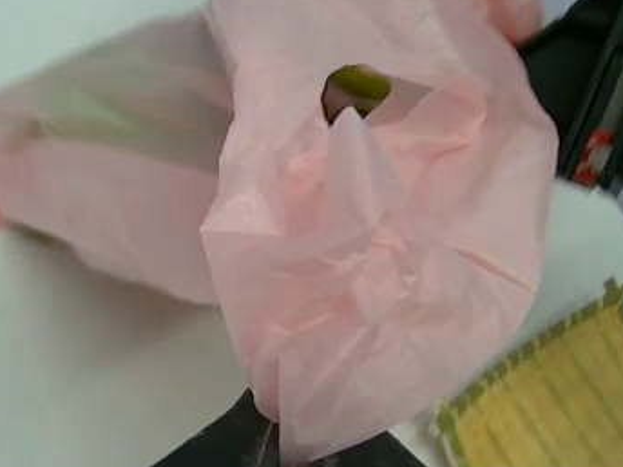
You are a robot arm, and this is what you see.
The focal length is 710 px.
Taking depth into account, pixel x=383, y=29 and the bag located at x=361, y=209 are 5.0 cm apart.
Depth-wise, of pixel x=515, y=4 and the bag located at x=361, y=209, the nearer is the bag located at x=361, y=209.
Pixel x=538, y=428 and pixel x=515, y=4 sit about 25.2 cm from each other.
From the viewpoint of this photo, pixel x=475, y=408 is 40.1 cm away.
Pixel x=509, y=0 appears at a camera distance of 29.5 cm.
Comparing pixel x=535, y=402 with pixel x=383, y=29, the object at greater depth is pixel x=535, y=402.
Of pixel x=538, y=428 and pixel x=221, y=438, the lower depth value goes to pixel x=221, y=438.
